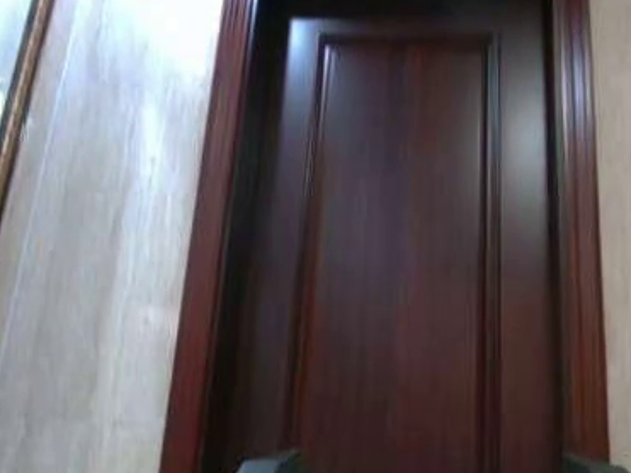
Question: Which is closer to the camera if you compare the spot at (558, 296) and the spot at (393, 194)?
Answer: the spot at (558, 296)

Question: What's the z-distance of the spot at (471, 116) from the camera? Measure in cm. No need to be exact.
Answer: about 117 centimetres

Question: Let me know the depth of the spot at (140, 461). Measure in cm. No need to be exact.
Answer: about 103 centimetres

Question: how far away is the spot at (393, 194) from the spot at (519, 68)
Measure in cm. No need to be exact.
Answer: about 35 centimetres

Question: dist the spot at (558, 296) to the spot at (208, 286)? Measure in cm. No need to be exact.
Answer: about 66 centimetres

